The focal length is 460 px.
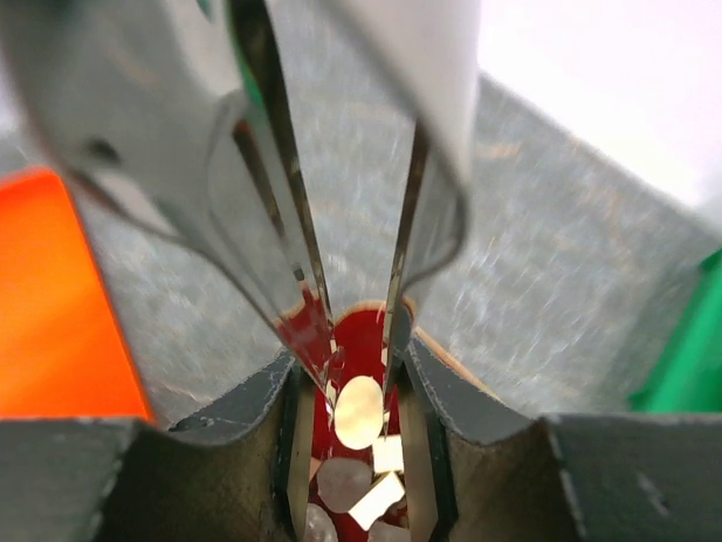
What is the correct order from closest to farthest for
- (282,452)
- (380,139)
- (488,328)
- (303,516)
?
(282,452) < (303,516) < (488,328) < (380,139)

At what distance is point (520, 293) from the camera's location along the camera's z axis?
37.6cm

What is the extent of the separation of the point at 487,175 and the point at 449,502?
1.337ft

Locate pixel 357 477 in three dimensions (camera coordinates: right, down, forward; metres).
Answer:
(-0.002, 0.129, 0.286)

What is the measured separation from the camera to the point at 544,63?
0.46m

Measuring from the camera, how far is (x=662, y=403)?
277mm

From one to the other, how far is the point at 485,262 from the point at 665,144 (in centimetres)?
21.7

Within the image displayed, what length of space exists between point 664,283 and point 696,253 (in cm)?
5.2

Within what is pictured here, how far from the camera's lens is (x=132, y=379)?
0.32 metres

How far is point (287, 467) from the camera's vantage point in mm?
76

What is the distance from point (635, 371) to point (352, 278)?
0.763 feet

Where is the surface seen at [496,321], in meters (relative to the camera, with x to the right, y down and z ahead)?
(0.108, 0.040, 0.363)

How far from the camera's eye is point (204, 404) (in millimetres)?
320

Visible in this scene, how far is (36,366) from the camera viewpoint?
1.064 ft

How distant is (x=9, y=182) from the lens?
386 millimetres

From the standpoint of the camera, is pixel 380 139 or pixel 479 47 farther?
pixel 479 47

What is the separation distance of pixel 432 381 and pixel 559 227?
0.36 m

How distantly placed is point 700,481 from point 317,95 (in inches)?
18.94

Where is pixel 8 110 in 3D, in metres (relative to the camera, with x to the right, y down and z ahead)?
(-0.337, -0.153, 0.435)

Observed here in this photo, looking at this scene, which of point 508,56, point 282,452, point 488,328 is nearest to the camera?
point 282,452

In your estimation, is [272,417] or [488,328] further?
[488,328]

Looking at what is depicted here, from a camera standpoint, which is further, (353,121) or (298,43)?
(298,43)

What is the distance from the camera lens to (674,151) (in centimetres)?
42.3
